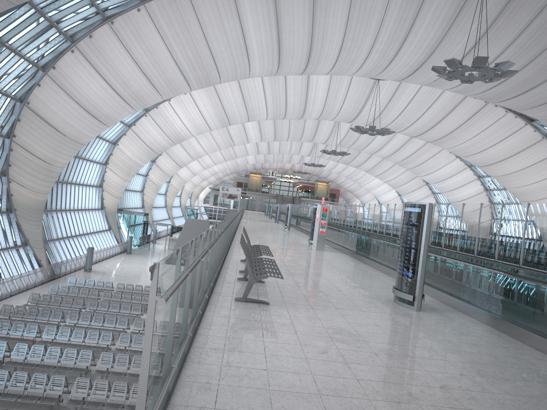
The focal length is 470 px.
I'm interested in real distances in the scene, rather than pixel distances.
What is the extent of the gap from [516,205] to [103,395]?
484 inches

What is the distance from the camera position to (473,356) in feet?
18.5

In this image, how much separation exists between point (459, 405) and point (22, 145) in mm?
29838

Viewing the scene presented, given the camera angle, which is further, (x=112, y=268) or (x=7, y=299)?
(x=112, y=268)

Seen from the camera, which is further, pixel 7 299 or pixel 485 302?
pixel 7 299

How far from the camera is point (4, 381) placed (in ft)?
44.1

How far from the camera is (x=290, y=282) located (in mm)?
9724

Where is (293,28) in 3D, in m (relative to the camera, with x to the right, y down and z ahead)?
(1.17, -10.33, 27.64)

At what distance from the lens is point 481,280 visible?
828 centimetres

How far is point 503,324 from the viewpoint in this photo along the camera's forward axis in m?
7.23

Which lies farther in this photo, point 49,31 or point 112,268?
point 112,268

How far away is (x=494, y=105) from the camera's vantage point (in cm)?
4387

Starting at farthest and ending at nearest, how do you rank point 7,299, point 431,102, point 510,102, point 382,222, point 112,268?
point 431,102, point 112,268, point 510,102, point 7,299, point 382,222

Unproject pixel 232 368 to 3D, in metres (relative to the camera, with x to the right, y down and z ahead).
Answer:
(-0.37, 1.46, 4.23)

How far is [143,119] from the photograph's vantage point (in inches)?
1754

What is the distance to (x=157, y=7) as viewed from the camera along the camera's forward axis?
25.0 m

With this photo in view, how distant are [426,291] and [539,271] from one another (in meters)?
2.38

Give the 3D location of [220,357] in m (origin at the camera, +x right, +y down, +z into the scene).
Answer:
(-0.50, 1.45, 4.50)

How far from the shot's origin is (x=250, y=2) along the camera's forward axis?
84.3 ft

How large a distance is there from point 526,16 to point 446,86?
30.1 ft

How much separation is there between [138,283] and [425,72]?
24.7 metres

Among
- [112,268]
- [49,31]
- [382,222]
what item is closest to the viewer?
[382,222]

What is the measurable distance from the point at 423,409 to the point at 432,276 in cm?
691
